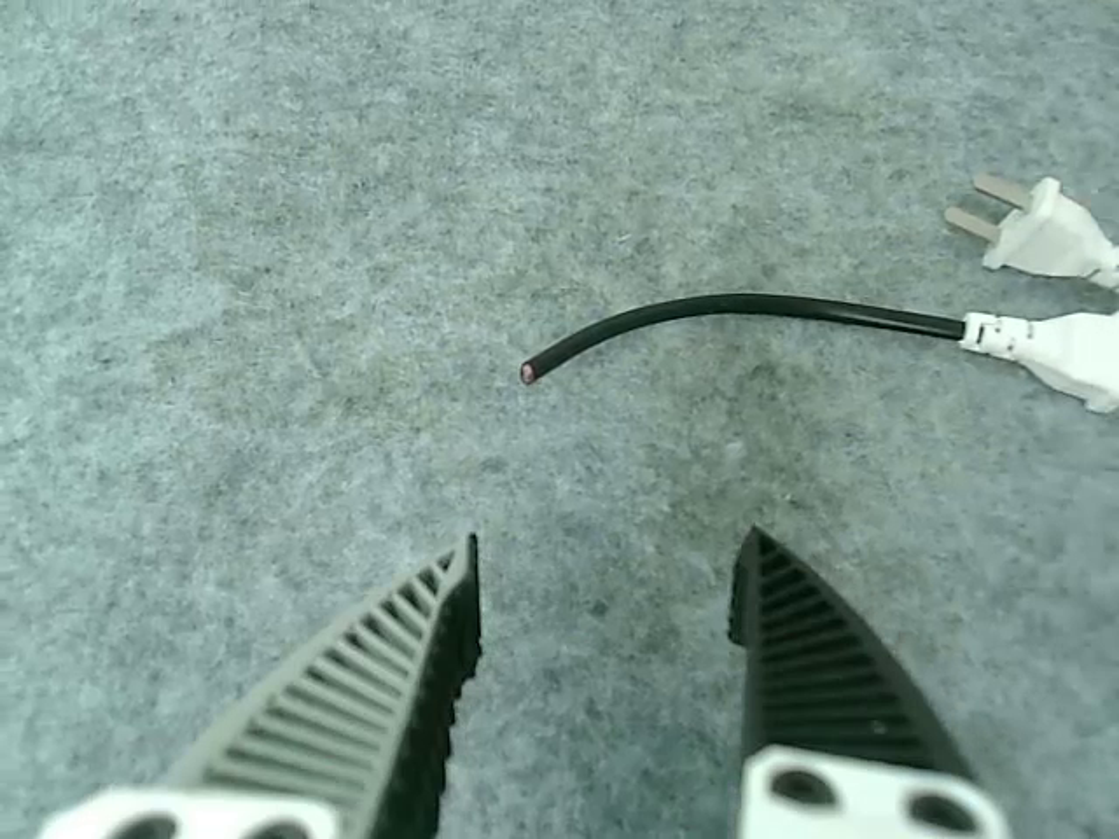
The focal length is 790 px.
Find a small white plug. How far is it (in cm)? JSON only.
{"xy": [1051, 236], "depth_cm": 20.1}
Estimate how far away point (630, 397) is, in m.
0.20
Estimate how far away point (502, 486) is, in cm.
18.7
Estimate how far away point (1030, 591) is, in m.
0.18
